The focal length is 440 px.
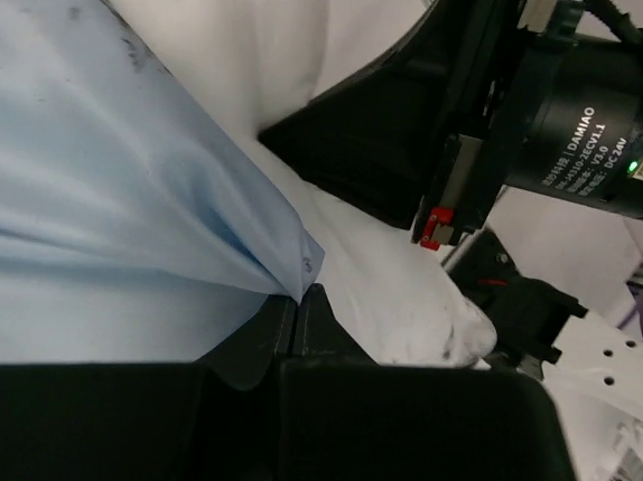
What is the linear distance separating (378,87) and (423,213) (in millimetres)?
50

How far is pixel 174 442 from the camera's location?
3.3cm

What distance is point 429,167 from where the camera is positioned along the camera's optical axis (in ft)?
0.56

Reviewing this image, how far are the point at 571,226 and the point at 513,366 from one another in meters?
0.29

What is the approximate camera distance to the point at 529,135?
0.479 ft

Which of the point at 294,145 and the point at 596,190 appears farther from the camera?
the point at 294,145

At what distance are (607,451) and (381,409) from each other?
857mm

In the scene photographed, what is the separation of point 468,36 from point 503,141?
0.03 m

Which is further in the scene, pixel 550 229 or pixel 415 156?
pixel 550 229

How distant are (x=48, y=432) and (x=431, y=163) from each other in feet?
0.51

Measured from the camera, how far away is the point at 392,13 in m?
0.46

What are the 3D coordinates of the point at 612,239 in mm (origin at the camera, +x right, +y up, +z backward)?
(422, 1, -636)

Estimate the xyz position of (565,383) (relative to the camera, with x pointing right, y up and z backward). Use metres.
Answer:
(0.203, -0.119, -0.365)

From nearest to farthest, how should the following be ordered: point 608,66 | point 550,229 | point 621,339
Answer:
1. point 608,66
2. point 621,339
3. point 550,229

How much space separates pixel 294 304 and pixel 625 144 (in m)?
0.12

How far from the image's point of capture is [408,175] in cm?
17.8

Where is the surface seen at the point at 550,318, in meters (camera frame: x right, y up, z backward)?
(0.202, -0.069, -0.387)

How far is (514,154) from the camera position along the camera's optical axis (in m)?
0.14

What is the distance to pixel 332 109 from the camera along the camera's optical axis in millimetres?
176

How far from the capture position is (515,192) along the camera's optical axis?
547 mm

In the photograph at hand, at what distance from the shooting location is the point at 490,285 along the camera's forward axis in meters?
0.51

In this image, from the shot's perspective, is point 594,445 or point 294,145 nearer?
point 294,145

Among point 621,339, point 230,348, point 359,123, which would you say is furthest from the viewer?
point 621,339
